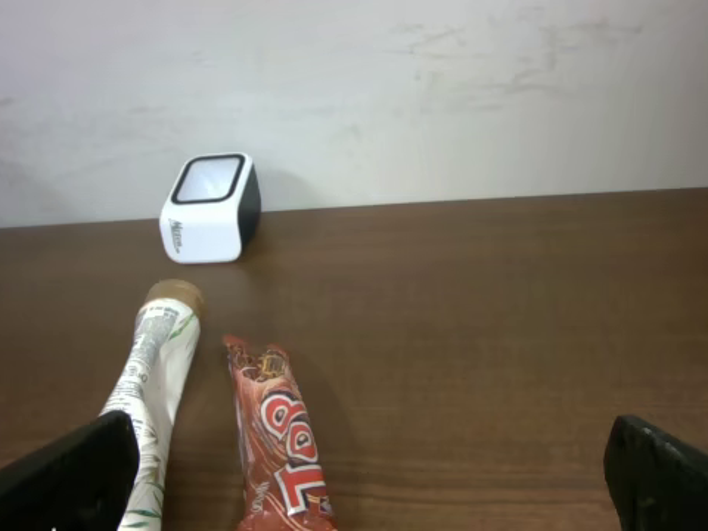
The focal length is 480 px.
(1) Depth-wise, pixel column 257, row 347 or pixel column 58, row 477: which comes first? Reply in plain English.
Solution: I'd say pixel column 58, row 477.
